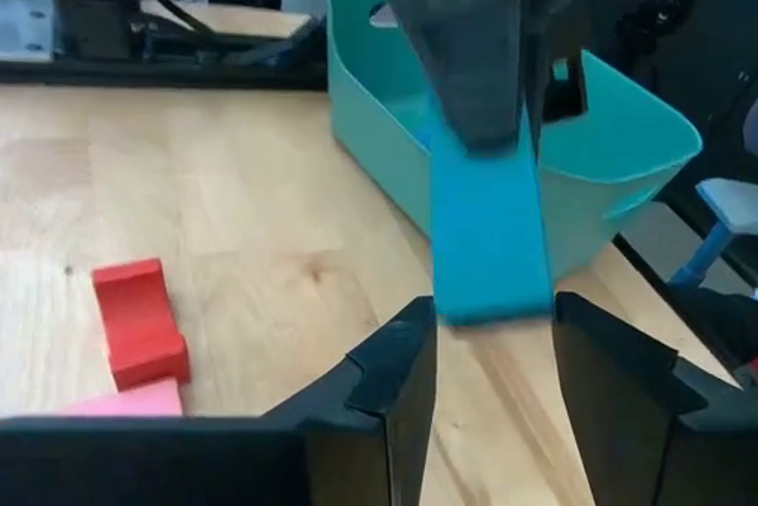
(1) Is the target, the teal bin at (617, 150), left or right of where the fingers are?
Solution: right
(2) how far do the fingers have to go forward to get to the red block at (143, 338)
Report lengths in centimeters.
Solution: 9.9 centimeters
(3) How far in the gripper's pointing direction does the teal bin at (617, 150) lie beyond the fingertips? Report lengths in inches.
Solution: 12.0 inches
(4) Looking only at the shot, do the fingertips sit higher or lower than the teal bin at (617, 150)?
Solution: lower
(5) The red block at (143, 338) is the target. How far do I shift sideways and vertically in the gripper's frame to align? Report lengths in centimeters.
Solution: 15.4 centimeters to the left, then 6.4 centimeters down
